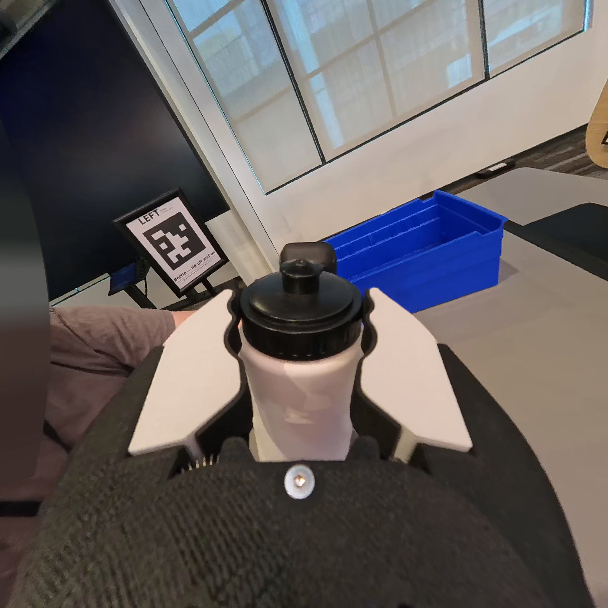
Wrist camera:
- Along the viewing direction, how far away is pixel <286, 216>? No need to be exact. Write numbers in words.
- Two hundred ninety centimetres
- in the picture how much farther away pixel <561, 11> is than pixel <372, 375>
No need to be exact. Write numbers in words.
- One hundred ninety-five centimetres
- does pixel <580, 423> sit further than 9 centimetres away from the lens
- Yes
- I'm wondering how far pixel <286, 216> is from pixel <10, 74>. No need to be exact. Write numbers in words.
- Two hundred eight centimetres
